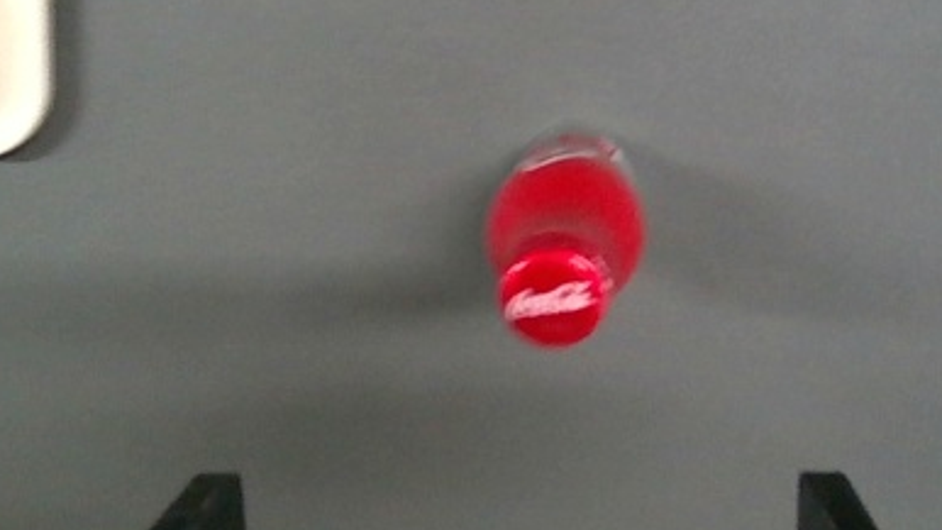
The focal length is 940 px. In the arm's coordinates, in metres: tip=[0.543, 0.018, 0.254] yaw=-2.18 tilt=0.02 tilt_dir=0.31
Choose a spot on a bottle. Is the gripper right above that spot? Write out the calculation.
Bottle: pixel (567, 221)
Going straight down, the gripper lands at: (543, 318)
Error right in the picture: about 0.006 m
Error up in the picture: about 0.021 m
Picture right, in the arm's axes = (cos(yaw), sin(yaw)) = (cos(-2.18), sin(-2.18)) = (-0.572, -0.820)
Picture up, in the arm's axes = (-sin(yaw), cos(yaw)) = (0.820, -0.572)
Move = error right * picture right + error up * picture up = 0.006 * (-0.572, -0.820) + 0.021 * (0.820, -0.572) = (0.014, -0.017) m
New position = tip + move = (0.543, 0.018) + (0.014, -0.017) = (0.557, 0.001) m
Distance to move = sqrt(0.014^2 + (-0.017)^2) = 0.022 m
Lined up (within 0.02 m)? 0.022 >= 0.02, so no
